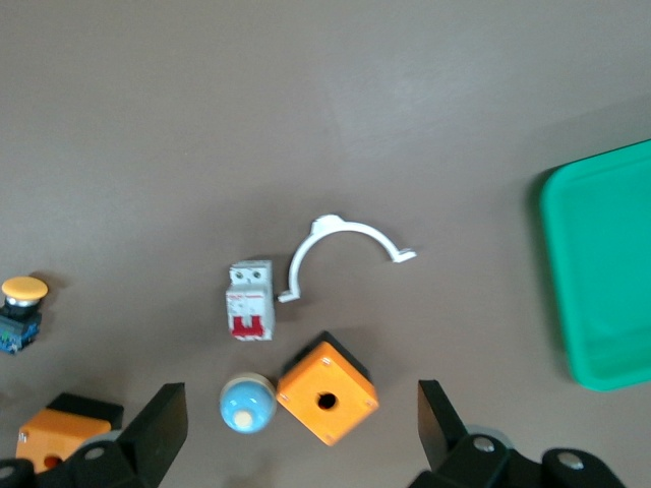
the orange box at pixel <328, 390> left/right from fingers:
Right by 13 millimeters.
required lateral move for the green tray at pixel <600, 286>:
Right.
circuit breaker pixel:
<251, 299>
